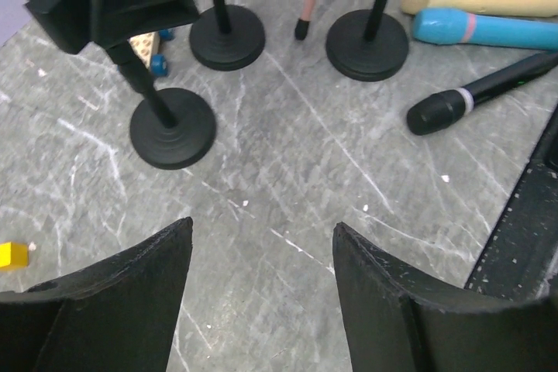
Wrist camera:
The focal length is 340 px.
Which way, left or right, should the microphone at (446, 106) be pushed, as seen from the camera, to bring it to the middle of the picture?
Left

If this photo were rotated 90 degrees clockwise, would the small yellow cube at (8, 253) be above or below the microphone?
Above

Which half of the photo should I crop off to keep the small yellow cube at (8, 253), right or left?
Right

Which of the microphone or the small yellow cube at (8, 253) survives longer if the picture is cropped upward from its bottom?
The microphone

